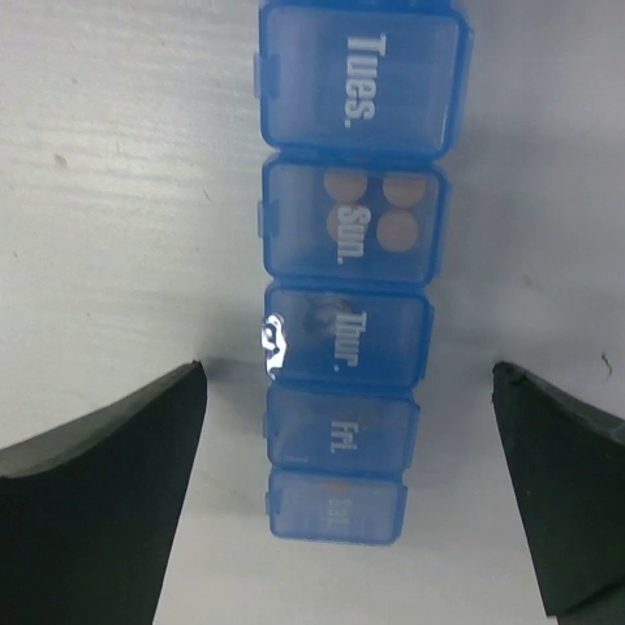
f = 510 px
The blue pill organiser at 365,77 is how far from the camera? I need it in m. 0.09 m
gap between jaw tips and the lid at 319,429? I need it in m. 0.02 m
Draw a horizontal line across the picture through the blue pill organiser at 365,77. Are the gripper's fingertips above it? no
